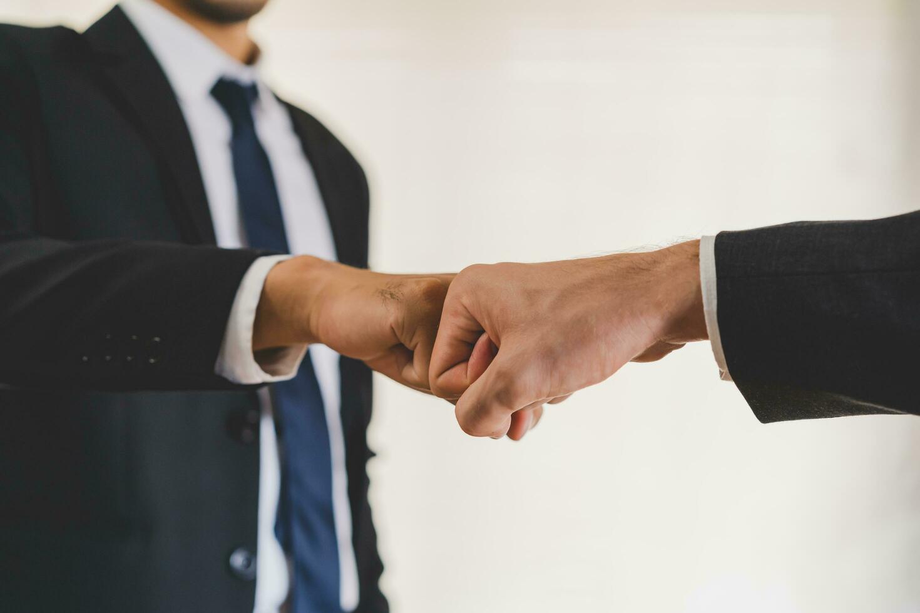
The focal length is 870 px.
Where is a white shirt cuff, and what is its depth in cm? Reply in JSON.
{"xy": [712, 301], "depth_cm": 45.8}
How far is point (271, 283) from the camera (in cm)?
54.8
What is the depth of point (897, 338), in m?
0.42
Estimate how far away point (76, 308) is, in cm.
53.3
